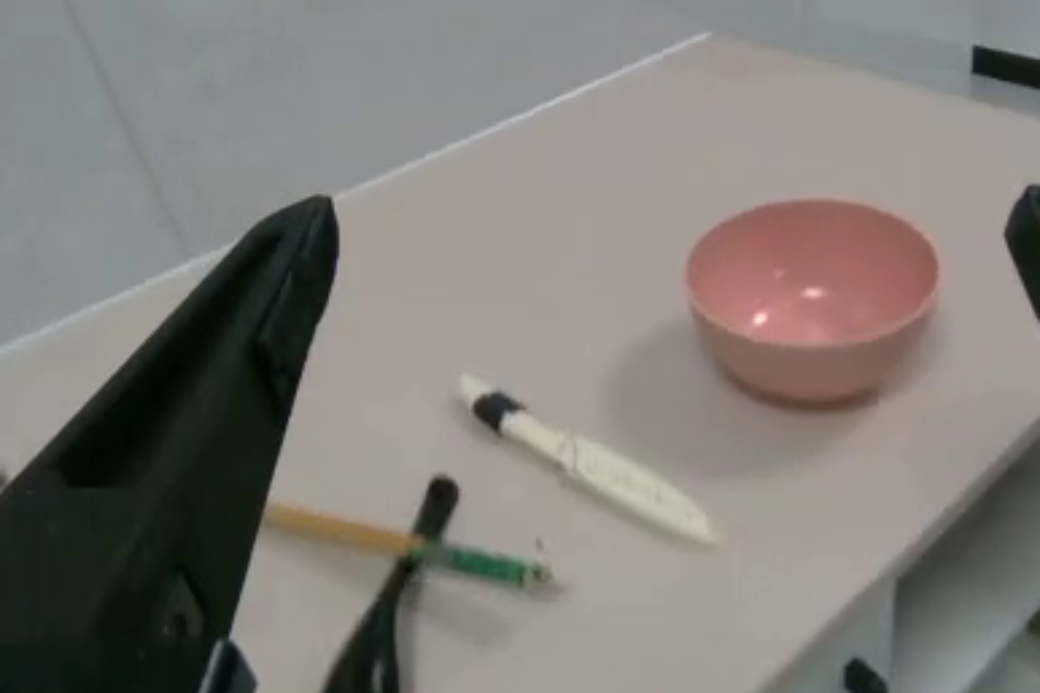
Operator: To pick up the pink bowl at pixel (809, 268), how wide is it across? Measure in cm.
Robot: 13.9 cm
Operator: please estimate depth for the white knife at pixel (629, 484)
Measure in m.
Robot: 0.478 m
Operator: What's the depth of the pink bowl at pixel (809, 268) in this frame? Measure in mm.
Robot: 581 mm
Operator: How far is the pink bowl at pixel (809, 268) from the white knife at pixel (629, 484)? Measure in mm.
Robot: 197 mm
